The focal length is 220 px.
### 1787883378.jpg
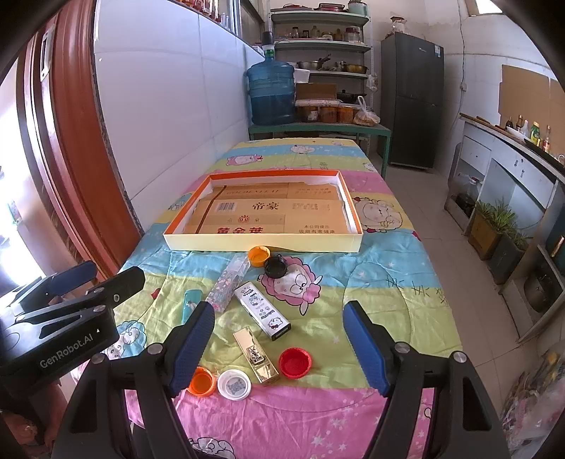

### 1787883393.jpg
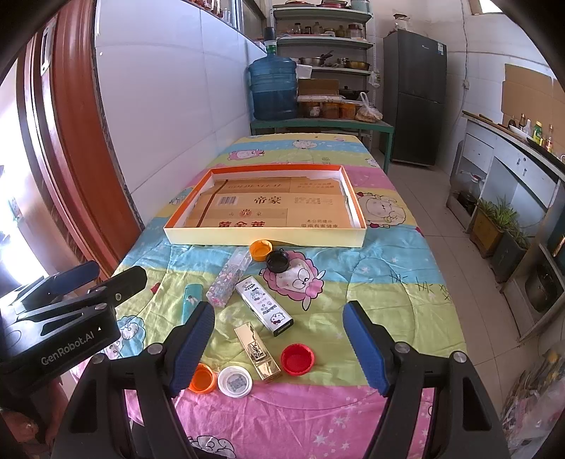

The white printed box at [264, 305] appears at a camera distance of 22.4 centimeters.
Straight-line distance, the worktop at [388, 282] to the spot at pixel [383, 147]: 243.9 centimeters.
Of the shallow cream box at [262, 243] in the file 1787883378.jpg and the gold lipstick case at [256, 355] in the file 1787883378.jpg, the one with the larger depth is the shallow cream box.
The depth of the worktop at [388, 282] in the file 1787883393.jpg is 24.6 centimeters.
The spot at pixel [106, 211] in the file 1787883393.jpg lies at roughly 27.0 centimeters from the camera.
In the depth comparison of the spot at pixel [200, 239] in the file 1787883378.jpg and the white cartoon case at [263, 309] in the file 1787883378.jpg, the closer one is the white cartoon case at [263, 309] in the file 1787883378.jpg.
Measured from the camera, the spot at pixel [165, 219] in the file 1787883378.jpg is 40.1 centimeters away.
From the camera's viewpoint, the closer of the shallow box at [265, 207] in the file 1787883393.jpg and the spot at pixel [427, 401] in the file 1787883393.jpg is the spot at pixel [427, 401] in the file 1787883393.jpg.
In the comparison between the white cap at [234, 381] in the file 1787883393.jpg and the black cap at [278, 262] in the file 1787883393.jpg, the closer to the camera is the white cap.
